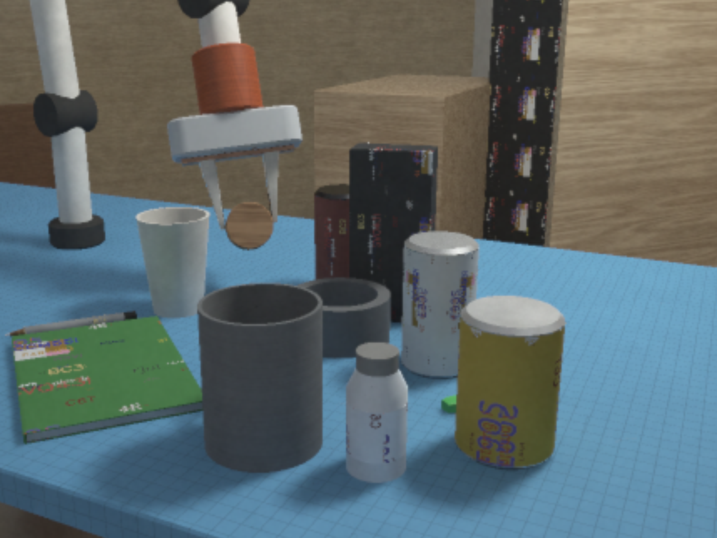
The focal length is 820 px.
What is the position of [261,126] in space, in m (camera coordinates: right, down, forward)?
(-0.108, -0.159, 0.909)

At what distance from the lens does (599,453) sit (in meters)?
0.621

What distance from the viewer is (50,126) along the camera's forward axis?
1.071 metres

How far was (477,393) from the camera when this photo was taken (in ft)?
1.923

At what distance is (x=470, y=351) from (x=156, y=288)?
0.412m

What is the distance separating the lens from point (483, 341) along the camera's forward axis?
1.876ft

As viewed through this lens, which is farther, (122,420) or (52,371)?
(52,371)

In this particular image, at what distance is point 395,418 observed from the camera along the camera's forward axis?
22.35 inches

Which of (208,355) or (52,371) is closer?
(208,355)

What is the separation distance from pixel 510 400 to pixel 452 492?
2.96 inches

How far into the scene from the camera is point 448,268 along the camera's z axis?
704mm

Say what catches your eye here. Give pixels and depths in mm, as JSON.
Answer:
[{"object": "pen", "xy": [76, 323], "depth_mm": 837}, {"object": "mug", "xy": [261, 376], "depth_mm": 566}, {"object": "cup", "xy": [174, 258], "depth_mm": 850}]

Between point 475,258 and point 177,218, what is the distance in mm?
360

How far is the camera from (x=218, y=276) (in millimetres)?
1015

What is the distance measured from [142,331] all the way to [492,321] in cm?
39.3

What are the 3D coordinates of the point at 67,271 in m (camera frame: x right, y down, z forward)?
(-0.369, 0.003, 1.029)

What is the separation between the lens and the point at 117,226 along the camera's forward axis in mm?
1244
